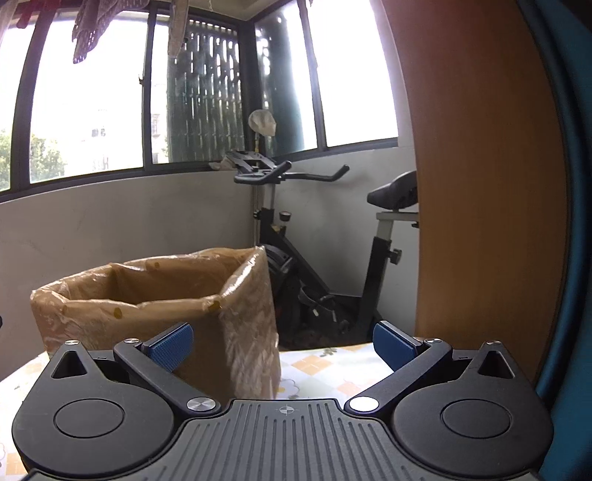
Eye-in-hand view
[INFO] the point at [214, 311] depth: 21 centimetres
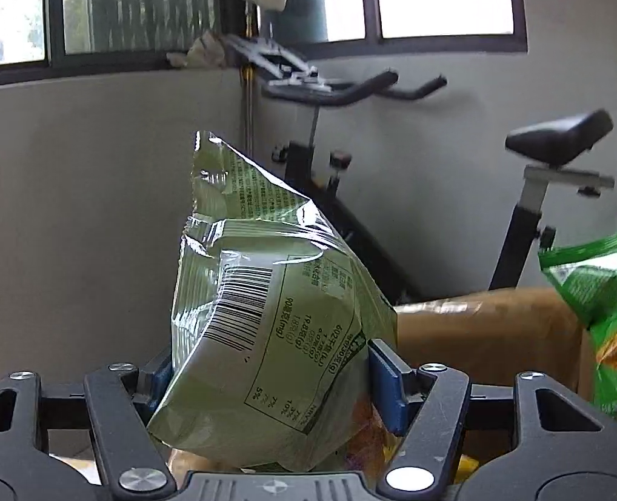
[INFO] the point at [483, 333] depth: 29 centimetres
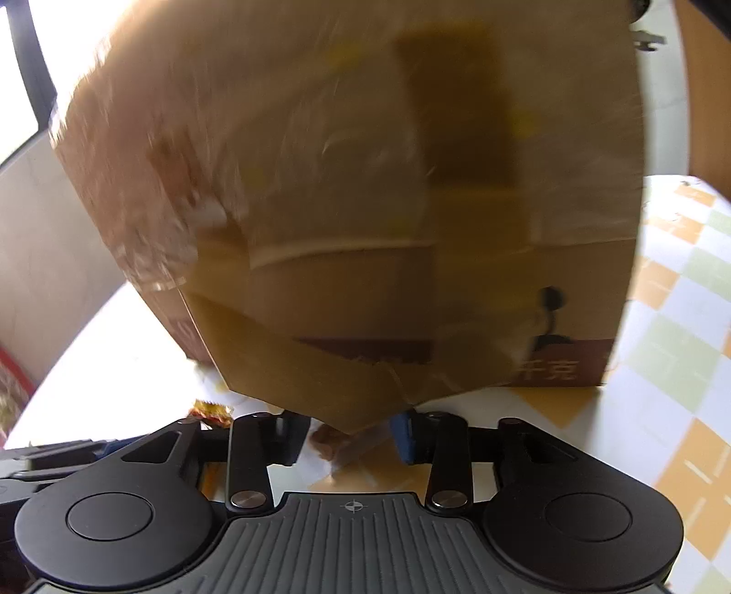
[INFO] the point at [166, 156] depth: 11 centimetres
